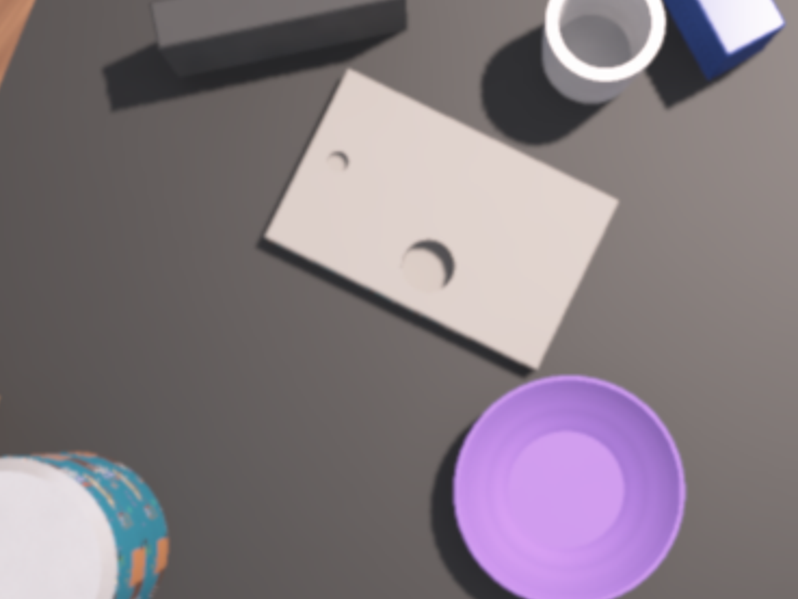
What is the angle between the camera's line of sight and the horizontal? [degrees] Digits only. 86
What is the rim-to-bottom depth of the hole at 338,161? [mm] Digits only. 4
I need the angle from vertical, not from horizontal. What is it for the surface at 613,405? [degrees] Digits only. 44
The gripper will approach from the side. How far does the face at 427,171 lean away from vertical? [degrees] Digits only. 90
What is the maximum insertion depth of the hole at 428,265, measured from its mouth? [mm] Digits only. 10
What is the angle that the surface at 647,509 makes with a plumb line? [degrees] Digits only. 49
